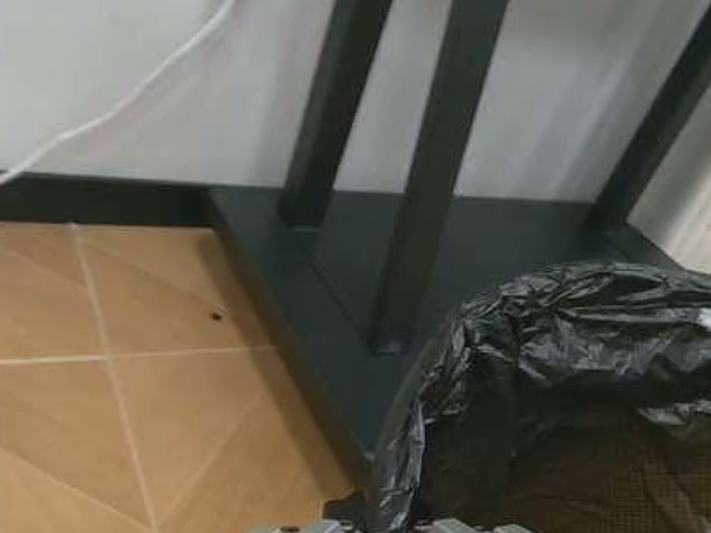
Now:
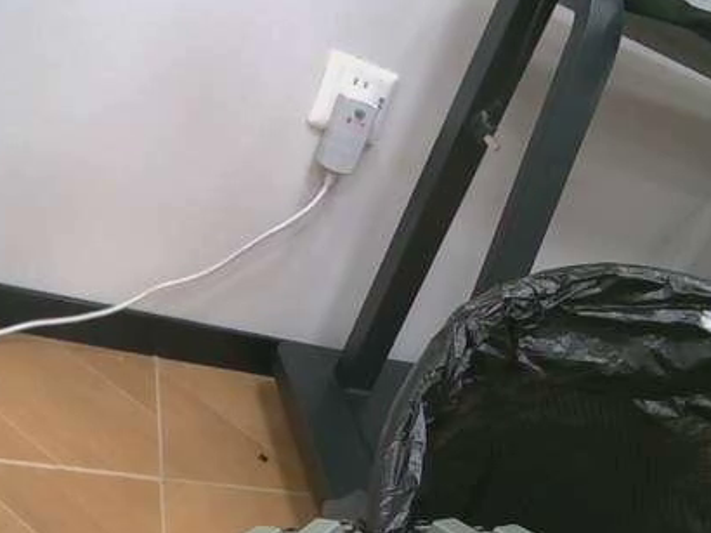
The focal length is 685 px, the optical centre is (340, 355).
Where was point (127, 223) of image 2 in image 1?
[2, 65]
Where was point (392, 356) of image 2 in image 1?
[339, 187]
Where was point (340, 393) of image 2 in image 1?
[288, 232]
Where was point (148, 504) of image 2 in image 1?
[100, 386]
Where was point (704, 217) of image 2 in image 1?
out of view
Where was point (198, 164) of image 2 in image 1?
out of view
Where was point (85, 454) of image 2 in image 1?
[16, 343]
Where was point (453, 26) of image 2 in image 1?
out of view
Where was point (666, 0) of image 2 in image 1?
out of view
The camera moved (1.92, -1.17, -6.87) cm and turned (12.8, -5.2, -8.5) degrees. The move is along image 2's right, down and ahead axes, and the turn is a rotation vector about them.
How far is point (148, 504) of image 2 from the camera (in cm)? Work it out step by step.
Same point in image 1: (100, 386)
Lens distortion: small
Without the rotation = (100, 386) rotated by (-12.8, 5.2, 8.5) degrees = (149, 508)
Shift in y = 508 - 504 = 4 px, too small to triangulate
Estimated depth: about 69.1 cm
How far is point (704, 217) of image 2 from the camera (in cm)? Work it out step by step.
Same point in image 1: out of view, so can't triangulate
Estimated depth: about 100.6 cm
